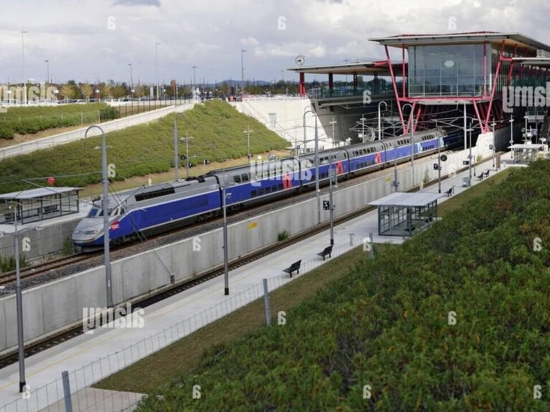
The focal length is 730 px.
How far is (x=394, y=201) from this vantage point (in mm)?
43940

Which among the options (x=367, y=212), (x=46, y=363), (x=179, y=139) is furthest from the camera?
(x=179, y=139)

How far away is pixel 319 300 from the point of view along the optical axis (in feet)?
66.1

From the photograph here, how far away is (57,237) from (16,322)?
15421 mm

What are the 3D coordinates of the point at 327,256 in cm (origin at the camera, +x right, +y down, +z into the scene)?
(273, 263, 3773)

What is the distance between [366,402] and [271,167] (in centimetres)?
4280

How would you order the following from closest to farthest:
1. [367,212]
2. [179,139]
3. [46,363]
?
[46,363]
[367,212]
[179,139]

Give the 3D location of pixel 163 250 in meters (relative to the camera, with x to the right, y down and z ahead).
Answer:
(-5.05, 2.02, 33.23)

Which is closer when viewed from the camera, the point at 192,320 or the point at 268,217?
the point at 192,320

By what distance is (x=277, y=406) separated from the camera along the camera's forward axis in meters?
12.5

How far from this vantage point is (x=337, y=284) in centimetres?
2144

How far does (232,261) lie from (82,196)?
82.0 feet

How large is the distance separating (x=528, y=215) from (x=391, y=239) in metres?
21.0

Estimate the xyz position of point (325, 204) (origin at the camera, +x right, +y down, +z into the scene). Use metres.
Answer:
(3.10, -0.07, 44.70)

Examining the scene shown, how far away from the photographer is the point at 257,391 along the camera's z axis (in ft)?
42.4

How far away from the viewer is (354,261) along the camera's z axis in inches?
1414

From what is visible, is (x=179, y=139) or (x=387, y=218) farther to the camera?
(x=179, y=139)

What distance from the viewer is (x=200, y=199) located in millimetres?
45695

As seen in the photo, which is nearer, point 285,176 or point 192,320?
point 192,320

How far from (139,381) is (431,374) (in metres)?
11.5

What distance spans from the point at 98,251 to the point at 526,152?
5142cm

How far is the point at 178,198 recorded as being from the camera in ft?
143

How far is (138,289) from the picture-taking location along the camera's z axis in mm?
31863
